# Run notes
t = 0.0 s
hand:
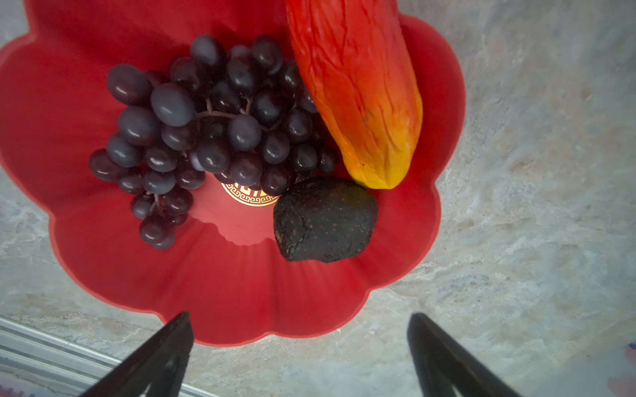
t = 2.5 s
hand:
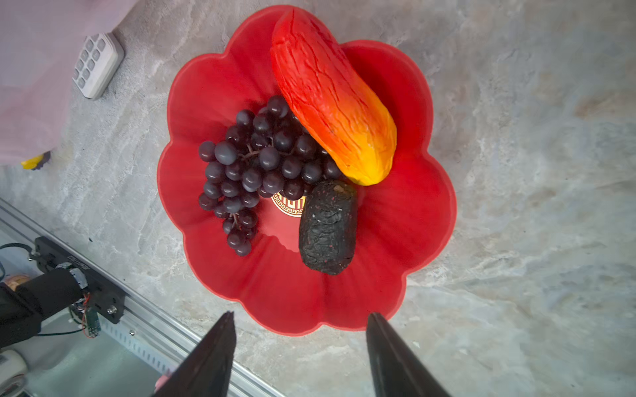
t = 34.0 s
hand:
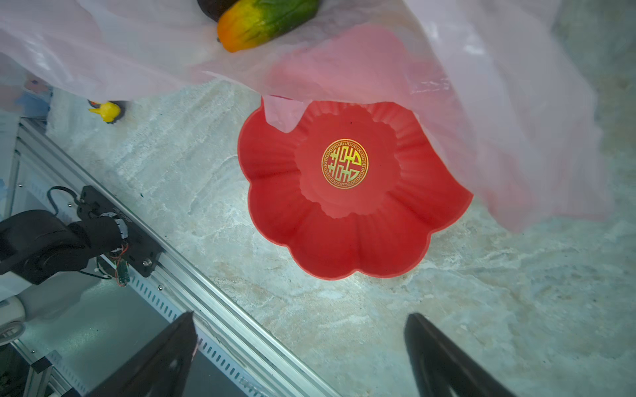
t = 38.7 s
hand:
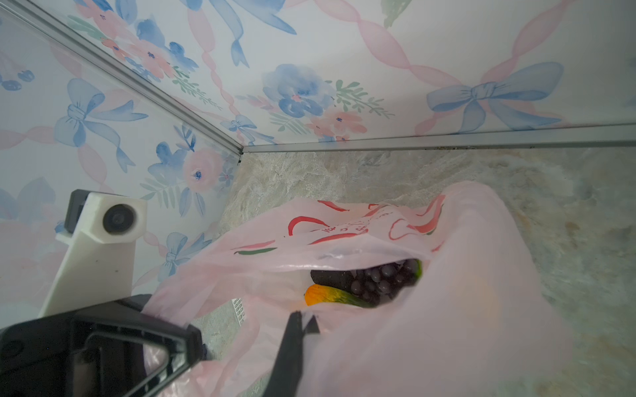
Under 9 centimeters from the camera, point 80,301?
No.
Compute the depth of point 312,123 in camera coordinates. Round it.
53 centimeters.
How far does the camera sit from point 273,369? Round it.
6 centimeters.
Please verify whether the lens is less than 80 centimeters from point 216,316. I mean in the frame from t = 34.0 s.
Yes.
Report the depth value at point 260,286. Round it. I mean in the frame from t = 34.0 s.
36 centimeters.
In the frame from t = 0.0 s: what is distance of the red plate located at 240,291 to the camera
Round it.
19 centimeters.
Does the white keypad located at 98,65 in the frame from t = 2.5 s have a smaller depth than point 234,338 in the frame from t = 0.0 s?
No.
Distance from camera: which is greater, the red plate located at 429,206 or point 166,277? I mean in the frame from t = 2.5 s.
Point 166,277.
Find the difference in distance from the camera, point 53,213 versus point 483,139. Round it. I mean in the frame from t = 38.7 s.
12 centimeters.
